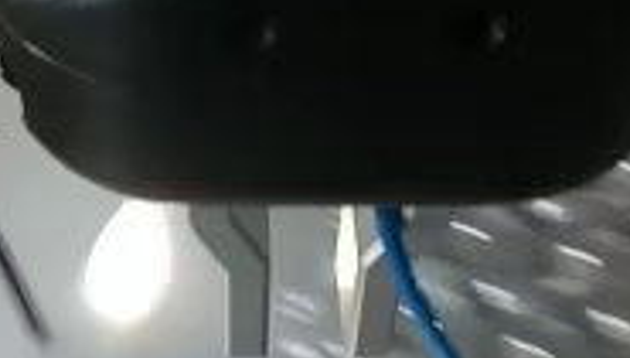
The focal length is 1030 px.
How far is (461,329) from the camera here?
182mm

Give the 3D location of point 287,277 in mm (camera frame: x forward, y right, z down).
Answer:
(200, -5, 19)

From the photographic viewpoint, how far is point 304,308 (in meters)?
0.195

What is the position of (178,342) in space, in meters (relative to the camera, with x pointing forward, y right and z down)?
(0.198, -0.026, 0.032)

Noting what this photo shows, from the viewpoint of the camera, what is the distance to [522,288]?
0.602ft

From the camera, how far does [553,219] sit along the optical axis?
19.1 centimetres

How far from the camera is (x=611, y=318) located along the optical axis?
17.5 centimetres

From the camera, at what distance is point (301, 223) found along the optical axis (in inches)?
8.19

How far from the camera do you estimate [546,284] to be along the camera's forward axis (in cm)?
18.3

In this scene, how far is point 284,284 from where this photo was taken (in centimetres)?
20.0

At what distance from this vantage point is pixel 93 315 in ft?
0.686
